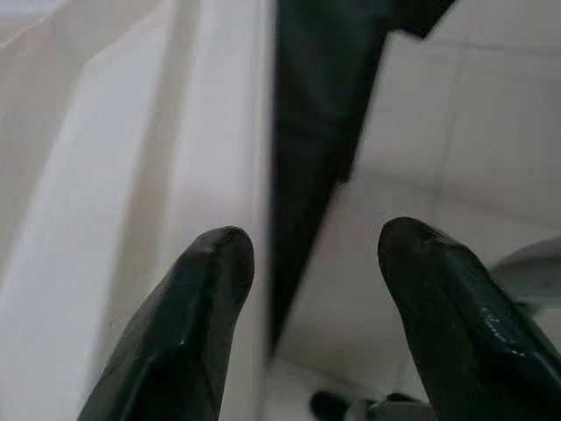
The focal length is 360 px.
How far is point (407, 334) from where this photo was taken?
3.34 inches

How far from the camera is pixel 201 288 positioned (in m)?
0.066

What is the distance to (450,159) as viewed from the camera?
857mm

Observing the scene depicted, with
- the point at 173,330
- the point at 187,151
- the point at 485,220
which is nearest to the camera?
the point at 173,330

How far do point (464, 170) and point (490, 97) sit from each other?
19.5cm

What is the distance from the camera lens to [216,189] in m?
0.140

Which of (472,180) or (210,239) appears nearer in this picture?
(210,239)

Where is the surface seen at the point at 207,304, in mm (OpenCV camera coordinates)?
(-14, 17, 64)

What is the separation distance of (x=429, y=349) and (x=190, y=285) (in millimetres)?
49

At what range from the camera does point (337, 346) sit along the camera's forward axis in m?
0.836

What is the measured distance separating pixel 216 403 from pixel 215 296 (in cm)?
2.1

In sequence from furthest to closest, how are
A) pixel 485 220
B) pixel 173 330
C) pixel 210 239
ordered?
pixel 485 220 → pixel 210 239 → pixel 173 330

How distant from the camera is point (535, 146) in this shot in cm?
85.3

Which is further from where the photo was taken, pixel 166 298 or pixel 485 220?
pixel 485 220

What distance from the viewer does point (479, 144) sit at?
2.815ft

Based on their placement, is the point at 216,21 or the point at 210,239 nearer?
the point at 210,239

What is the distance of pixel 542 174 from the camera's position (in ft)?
2.765

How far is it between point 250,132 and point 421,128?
2.669 feet

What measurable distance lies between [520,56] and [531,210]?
381 mm

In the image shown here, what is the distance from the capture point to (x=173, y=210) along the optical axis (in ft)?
0.450

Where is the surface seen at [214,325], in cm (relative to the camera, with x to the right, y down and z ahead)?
(-1.3, 2.1, 6.6)

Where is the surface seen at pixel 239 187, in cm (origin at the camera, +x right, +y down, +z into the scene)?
(-1.7, -0.9, 14.1)
